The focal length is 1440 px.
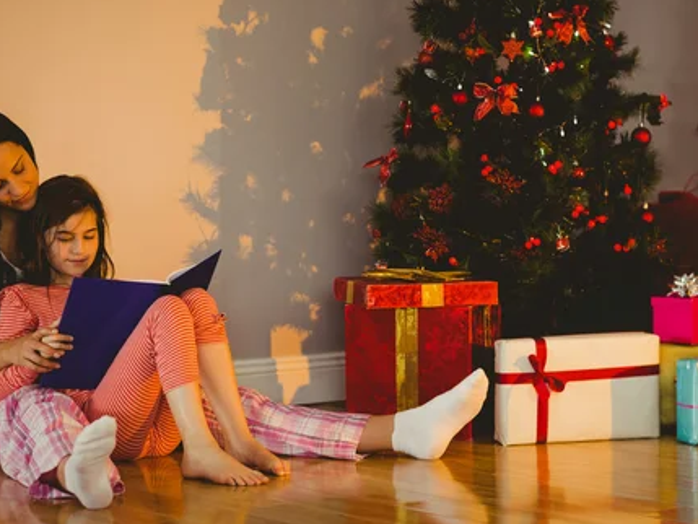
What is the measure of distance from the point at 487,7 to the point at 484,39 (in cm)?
10

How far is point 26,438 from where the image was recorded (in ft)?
10.1

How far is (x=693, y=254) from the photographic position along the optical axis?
447cm

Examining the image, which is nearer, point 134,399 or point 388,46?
point 134,399

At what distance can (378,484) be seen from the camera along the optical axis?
119 inches

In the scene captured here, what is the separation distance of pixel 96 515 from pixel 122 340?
48 cm

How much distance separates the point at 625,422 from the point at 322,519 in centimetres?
115

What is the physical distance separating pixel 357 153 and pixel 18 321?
1.46m

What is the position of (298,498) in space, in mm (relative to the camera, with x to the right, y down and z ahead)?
(-101, 473, 2884)

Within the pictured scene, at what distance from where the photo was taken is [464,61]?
3.80m

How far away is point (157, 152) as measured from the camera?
401 centimetres

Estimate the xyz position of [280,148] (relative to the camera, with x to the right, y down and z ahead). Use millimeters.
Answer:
(-202, -334, 4253)

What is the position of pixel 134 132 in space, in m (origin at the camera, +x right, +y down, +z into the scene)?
(-0.59, -0.36, 3.96)

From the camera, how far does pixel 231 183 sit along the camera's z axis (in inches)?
164

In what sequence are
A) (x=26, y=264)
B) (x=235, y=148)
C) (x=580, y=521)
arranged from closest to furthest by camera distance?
(x=580, y=521), (x=26, y=264), (x=235, y=148)

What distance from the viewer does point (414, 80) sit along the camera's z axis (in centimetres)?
390

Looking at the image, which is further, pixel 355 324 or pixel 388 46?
pixel 388 46

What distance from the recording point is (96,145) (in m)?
3.88

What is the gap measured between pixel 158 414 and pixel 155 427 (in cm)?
3

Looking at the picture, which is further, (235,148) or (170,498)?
(235,148)

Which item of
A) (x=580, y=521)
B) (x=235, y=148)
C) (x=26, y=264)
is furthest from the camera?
(x=235, y=148)

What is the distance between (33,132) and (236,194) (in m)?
0.66

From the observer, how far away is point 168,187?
404 centimetres
